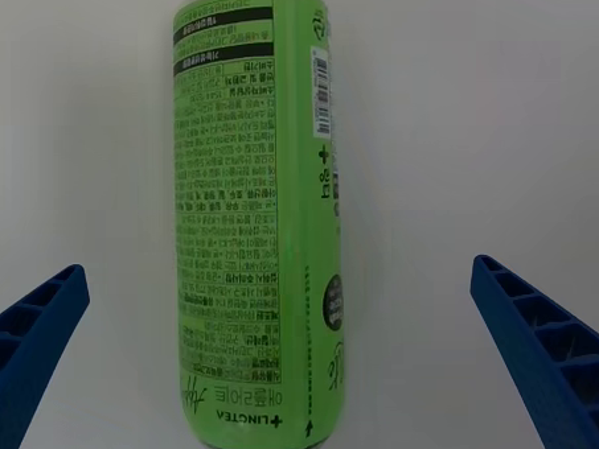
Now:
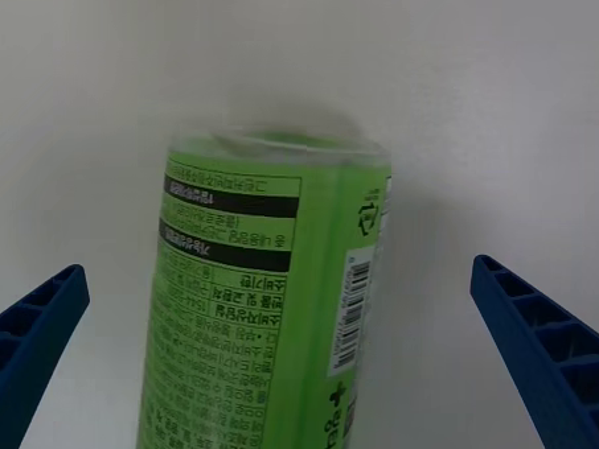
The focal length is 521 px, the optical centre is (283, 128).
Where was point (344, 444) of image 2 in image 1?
[335, 205]
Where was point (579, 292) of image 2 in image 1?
[475, 98]
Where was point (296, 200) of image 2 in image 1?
[271, 8]
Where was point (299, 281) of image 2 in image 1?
[282, 61]
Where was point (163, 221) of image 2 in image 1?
[179, 61]
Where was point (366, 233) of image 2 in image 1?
[320, 38]
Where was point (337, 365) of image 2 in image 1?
[319, 130]
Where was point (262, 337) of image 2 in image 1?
[264, 102]
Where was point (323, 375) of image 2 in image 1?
[310, 133]
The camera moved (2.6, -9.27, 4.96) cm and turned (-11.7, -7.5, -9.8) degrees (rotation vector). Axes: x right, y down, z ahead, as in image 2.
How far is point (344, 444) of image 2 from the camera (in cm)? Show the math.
Match in image 1: (335, 205)
Lens distortion: small
With the camera's turn undone = (335, 205) rotated by (11.7, 7.5, 9.8) degrees = (399, 113)
Parallax in y = 113 - 444 = -331 px
Pixels from centre = 113 - 128 = -15 px
Depth = (focal length * move down - pixels from centre * move ahead) / parallax = (521 * (-9.27) - (-15) * 4.96) / (-331) = (-4829.67 - (-74.4)) / (-331) = -4755.27 / (-331) = 14.4 cm
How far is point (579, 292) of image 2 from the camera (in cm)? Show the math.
Match in image 1: (475, 98)
Lens distortion: small
With the camera's turn undone = (475, 98) rotated by (11.7, 7.5, 9.8) degrees = (576, 27)
Parallax in y = 27 - 292 = -265 px
Pixels from centre = 27 - 128 = -101 px
Depth = (focal length * move down - pixels from centre * move ahead) / parallax = (521 * (-9.27) - (-101) * 4.96) / (-265) = (-4829.67 - (-500.96)) / (-265) = -4328.71 / (-265) = 16.3 cm
